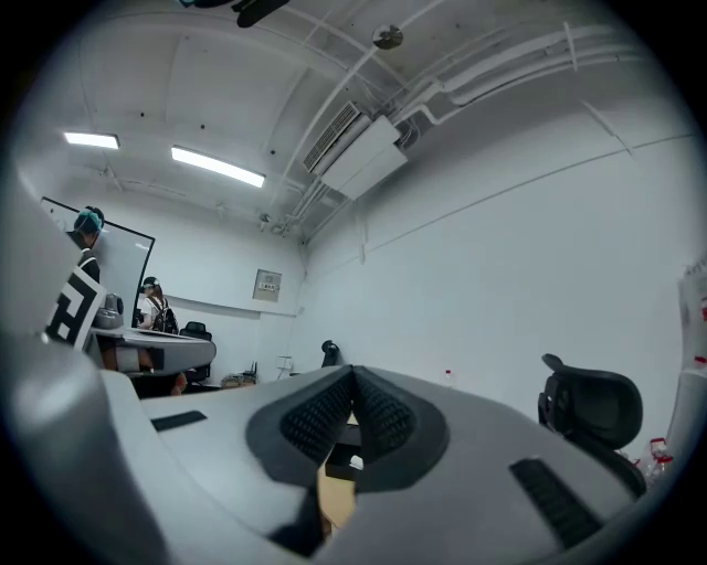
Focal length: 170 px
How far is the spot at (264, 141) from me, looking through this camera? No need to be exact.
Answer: 170 cm.
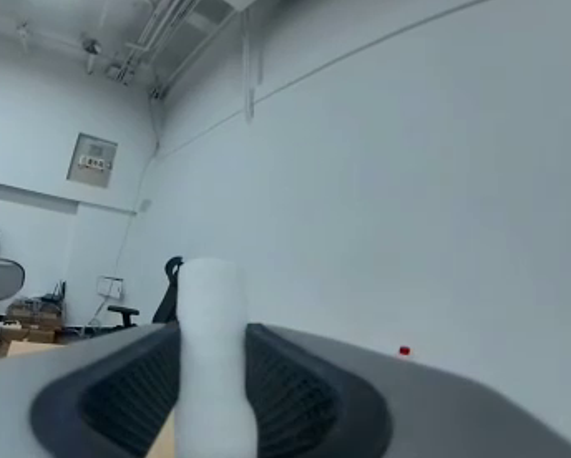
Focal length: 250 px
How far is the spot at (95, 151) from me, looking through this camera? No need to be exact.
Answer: 220 cm.
